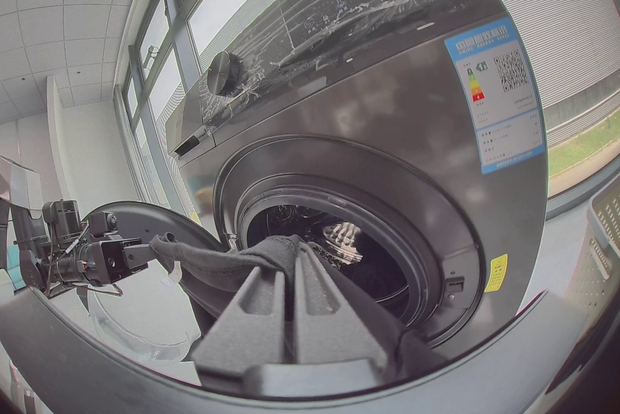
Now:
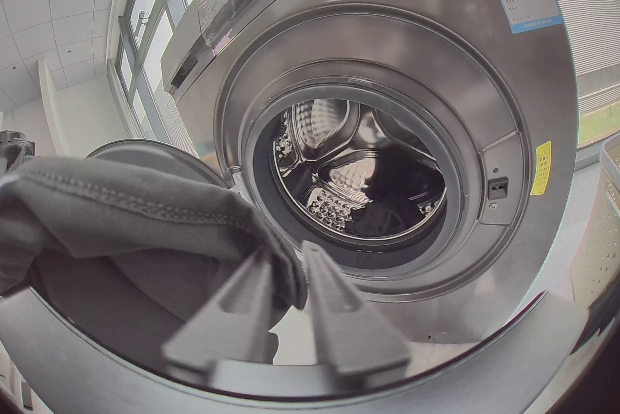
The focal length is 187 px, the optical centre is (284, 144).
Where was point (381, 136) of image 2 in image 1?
hidden
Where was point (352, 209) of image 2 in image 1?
[342, 265]
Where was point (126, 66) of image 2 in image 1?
[132, 94]
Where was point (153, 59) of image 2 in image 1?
[159, 93]
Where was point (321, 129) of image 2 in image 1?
hidden
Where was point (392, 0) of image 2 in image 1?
[369, 139]
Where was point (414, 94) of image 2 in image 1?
[382, 214]
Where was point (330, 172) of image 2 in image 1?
[323, 229]
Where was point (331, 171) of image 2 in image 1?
[324, 228]
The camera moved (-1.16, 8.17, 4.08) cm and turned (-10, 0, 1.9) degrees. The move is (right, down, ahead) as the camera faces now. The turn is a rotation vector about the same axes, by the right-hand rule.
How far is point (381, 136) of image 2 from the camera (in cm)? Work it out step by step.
In image 1: hidden, so can't triangulate
Depth by eye ≈ 44.2 cm
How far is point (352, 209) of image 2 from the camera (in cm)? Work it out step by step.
In image 1: (342, 265)
Lens distortion: too large to triangulate
Depth by eye ≈ 54.3 cm
